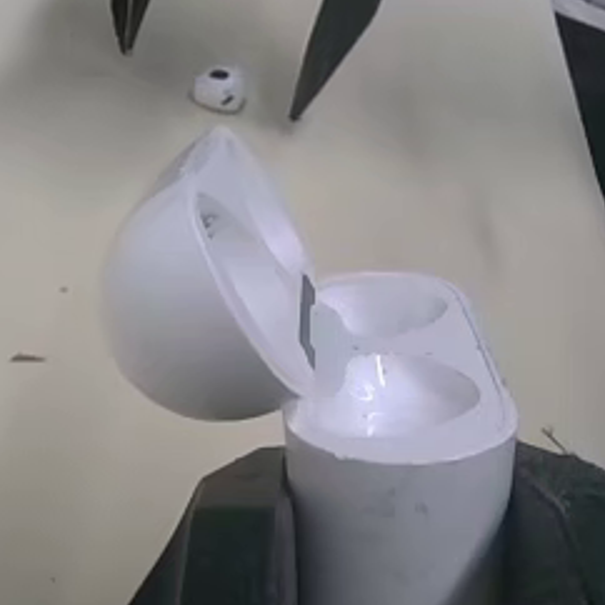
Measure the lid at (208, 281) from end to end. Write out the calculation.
Real span ≈ 2.7 cm
Edges: (208, 133), (208, 418)
Span in pixels = 418 - 133 = 285 px
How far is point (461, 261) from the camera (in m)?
0.31
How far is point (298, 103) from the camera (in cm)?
32.1
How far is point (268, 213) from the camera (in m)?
0.09
